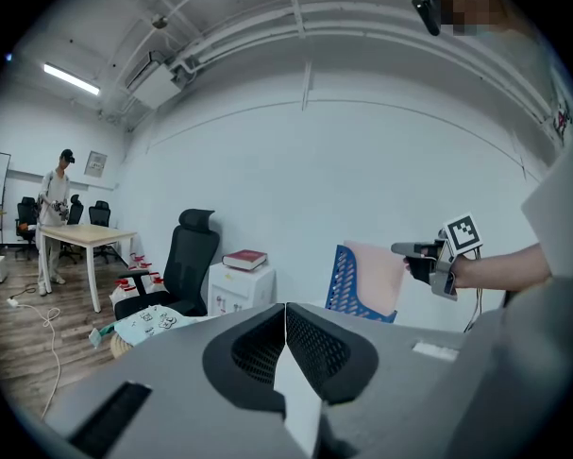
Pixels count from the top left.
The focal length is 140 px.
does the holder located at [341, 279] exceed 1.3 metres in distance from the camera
No
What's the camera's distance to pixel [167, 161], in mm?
1481 millimetres
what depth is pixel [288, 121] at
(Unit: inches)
39.0 inches
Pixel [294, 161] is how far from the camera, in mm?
961 millimetres
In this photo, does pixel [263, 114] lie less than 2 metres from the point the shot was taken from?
Yes
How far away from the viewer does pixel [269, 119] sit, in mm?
1041 millimetres
